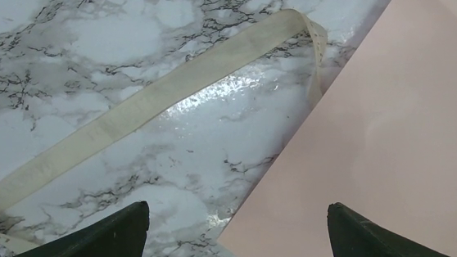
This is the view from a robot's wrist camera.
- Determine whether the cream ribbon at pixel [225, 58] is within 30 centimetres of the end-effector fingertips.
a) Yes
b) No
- a
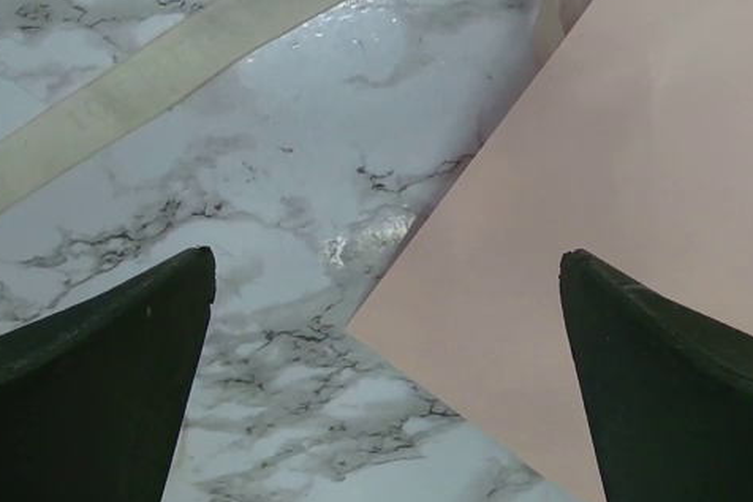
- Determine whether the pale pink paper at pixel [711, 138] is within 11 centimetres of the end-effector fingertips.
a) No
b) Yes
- a
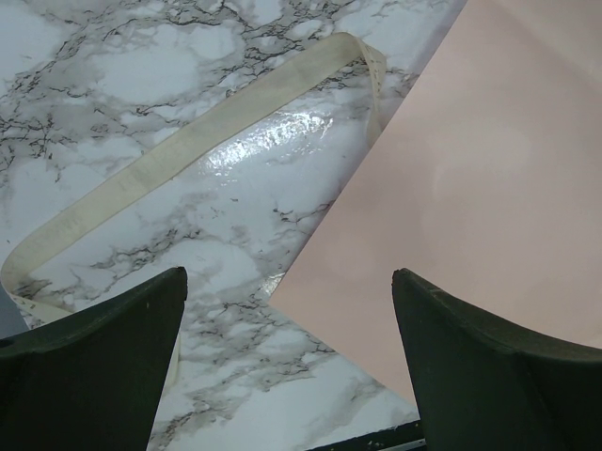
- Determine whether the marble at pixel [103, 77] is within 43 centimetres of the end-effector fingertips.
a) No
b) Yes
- b
